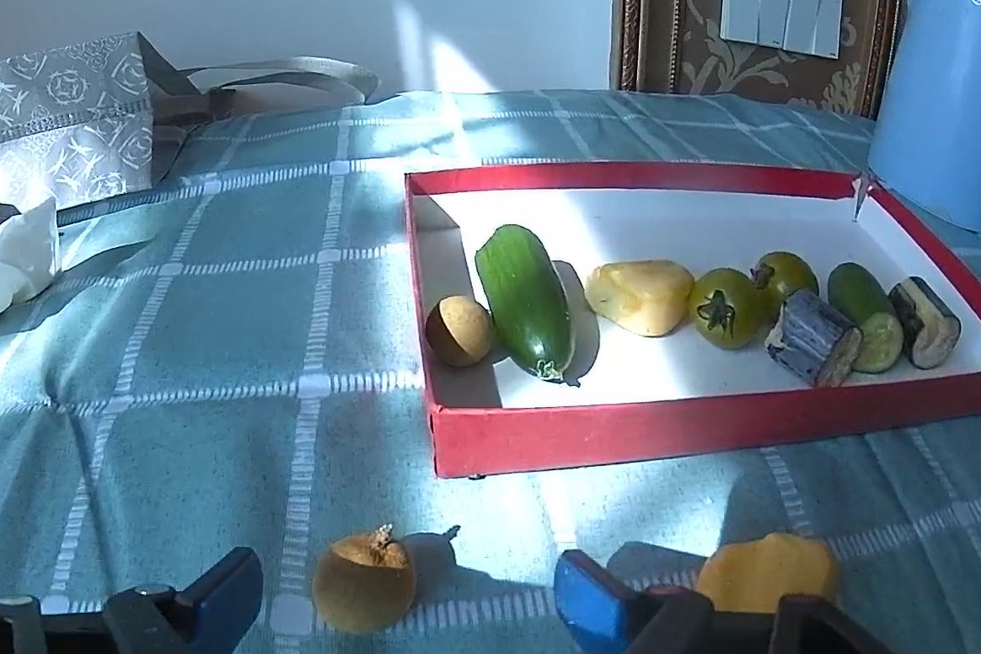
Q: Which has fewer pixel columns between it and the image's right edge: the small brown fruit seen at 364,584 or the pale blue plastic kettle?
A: The pale blue plastic kettle.
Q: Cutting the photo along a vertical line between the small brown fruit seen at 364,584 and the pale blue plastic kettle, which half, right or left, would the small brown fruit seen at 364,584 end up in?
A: Left.
